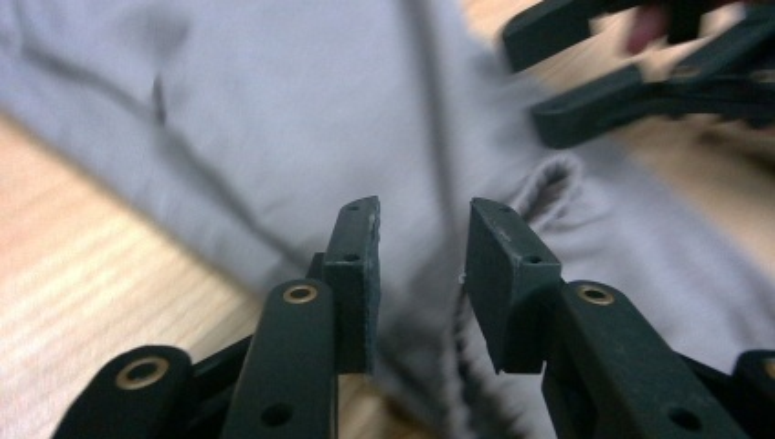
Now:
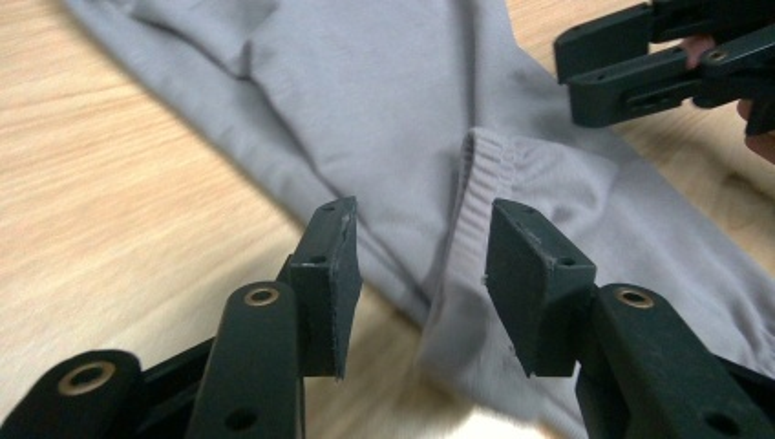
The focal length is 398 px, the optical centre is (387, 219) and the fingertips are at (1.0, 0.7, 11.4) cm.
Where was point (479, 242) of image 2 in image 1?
[305, 138]
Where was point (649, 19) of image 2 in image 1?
out of view
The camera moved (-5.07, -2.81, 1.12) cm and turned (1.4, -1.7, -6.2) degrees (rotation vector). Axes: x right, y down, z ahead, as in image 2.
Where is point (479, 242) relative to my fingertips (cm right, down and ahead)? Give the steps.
In image 1: (305, 138)
Lens distortion: small
Corrected for the turn = (305, 138) rotated by (-1.4, 1.7, 6.2) degrees = (326, 141)
Disparity in x = 326 - 479 = -153 px
Pixels from centre = 326 - 387 = -61 px
Depth = (focal length × move right - pixels from centre × move ahead) / disparity = (398 × (-5.07) - (-61) × 1.12) / (-153) = (-2017.86 - (-68.32)) / (-153) = -1949.54 / (-153) = 12.7 cm
Right of the camera = (x - centre x) × depth / focal length = (479 - 387) × 12.7 / 398 = 2.9 cm
Down from the camera = (y - centre y) × depth / focal length = (242 - 219) × 12.7 / 398 = 0.7 cm
From the fingertips = (right, down, depth) - fingertips = (2.9, 0.7, 12.7) - (1.0, 0.7, 11.4) = (1.9, 0.0, 1.3) cm
Between the fingers? maybe
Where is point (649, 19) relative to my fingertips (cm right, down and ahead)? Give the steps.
In image 1: out of view, so can't triangulate
Estimated depth ≈ 17.5 cm
Right of the camera ≈ 11.7 cm
Down from the camera ≈ -8.9 cm
From the fingertips = (right, down, depth) - fingertips = (11.7, -8.9, 17.5) - (1.0, 0.7, 11.4) = (10.7, -9.6, 6.1) cm
Between the fingers? no
